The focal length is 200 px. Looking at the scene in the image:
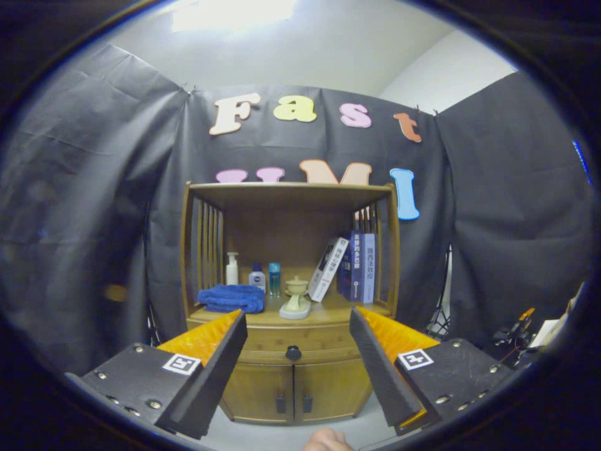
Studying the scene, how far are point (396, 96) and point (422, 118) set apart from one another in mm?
819

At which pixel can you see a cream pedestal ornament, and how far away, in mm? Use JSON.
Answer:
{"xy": [295, 298], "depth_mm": 512}

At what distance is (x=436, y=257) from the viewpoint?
98.9cm

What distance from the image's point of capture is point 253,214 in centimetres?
84.2

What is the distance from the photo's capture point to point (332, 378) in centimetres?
40.0

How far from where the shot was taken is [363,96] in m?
1.15

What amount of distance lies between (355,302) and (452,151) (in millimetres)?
1340

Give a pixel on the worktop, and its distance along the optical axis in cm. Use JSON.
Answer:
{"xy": [325, 314], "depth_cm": 51.2}

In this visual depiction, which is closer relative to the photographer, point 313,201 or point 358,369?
point 358,369

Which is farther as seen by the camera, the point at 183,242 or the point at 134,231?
the point at 134,231

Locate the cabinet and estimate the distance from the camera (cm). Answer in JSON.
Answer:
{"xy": [293, 351], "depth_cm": 38.7}

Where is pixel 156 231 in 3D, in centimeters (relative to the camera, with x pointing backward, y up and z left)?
(-74.3, -2.3, 63.1)

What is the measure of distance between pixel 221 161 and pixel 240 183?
549mm

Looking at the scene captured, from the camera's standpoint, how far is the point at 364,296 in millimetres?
602

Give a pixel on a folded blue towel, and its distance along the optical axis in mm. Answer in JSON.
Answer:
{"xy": [231, 298], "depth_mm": 495}

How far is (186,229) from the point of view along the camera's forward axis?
46.6 centimetres

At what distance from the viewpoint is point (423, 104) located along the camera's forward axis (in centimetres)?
128.8

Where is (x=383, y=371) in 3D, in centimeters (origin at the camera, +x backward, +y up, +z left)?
(-6.6, -7.8, -4.0)

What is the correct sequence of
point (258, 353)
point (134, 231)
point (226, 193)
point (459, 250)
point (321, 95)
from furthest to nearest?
point (321, 95)
point (459, 250)
point (134, 231)
point (226, 193)
point (258, 353)

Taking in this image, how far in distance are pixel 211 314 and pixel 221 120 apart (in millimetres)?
1134

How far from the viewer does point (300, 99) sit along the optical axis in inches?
42.34
